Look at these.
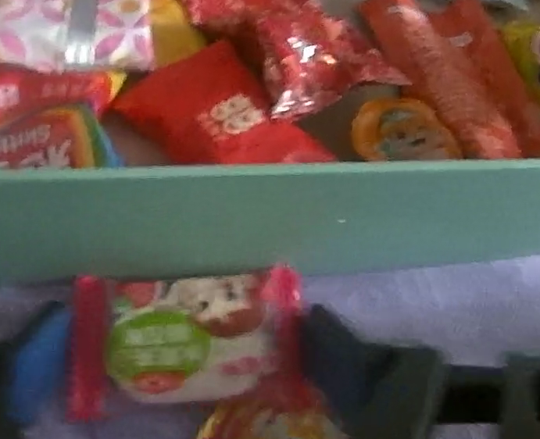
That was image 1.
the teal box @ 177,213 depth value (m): 0.138
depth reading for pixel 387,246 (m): 0.169
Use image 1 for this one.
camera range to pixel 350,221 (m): 0.153
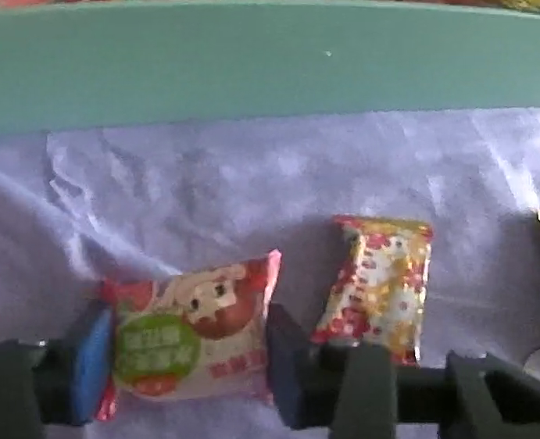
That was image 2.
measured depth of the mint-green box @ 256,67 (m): 0.193
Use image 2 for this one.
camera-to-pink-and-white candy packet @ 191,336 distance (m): 0.143
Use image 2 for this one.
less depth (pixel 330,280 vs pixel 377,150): pixel 330,280
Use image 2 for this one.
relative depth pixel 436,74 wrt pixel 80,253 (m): 0.043
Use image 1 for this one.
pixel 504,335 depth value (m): 0.180
